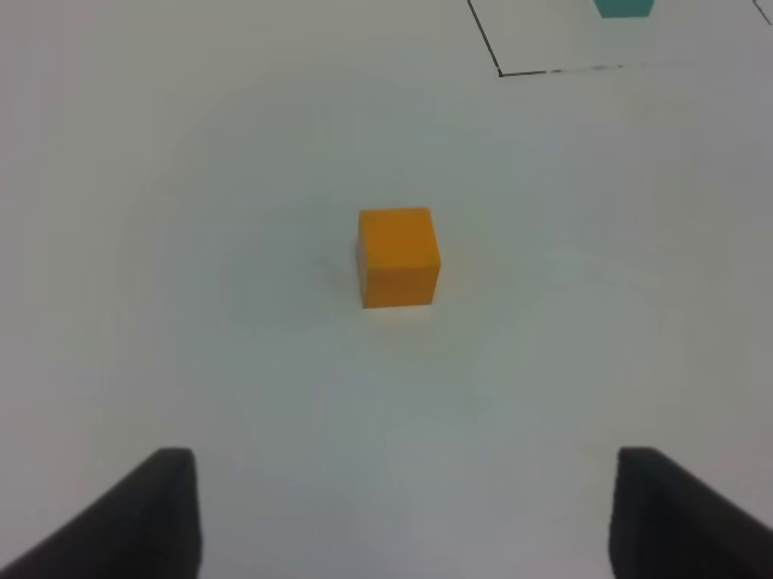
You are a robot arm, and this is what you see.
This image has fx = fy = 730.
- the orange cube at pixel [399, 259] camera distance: 15 in
